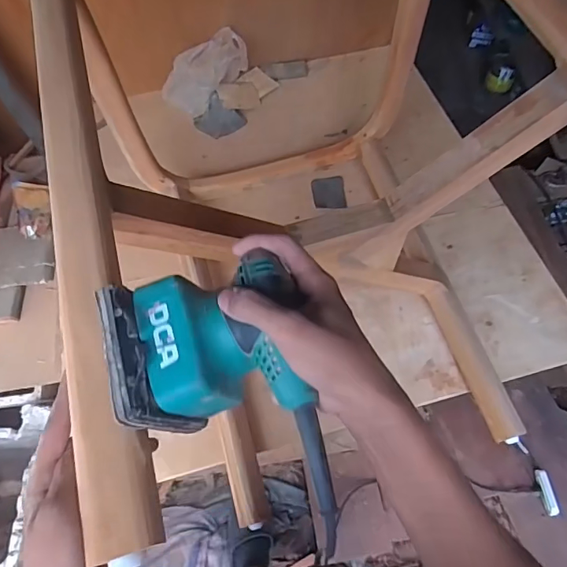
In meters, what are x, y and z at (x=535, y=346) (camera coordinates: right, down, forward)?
(0.469, 0.118, 0.862)

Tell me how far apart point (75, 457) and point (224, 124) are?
1.018m

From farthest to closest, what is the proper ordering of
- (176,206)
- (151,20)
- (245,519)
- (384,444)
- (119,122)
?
(151,20) → (119,122) → (245,519) → (176,206) → (384,444)

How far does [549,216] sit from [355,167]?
4.328 feet

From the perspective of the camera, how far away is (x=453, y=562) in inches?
11.85

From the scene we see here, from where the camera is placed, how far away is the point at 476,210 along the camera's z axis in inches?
39.95

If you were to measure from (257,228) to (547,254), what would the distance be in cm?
171.5

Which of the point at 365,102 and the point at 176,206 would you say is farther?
the point at 365,102

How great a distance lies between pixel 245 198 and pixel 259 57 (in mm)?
413

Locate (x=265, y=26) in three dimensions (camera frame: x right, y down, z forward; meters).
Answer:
(-0.043, -0.620, 1.117)

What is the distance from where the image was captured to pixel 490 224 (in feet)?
3.273

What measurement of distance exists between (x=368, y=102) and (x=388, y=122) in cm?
22.2

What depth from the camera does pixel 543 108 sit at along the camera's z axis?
0.509 meters

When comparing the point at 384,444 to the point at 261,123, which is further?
the point at 261,123

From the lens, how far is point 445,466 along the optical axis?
297 millimetres

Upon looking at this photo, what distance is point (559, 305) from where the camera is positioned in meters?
0.895

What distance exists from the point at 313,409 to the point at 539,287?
0.783 meters

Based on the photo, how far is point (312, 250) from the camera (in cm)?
61.5

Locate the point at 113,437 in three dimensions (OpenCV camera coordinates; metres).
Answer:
(-0.111, 0.101, 0.304)

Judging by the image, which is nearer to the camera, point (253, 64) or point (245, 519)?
point (245, 519)

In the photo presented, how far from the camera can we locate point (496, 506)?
1350mm

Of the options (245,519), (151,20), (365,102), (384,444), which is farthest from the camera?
(365,102)

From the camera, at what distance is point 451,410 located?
4.898ft
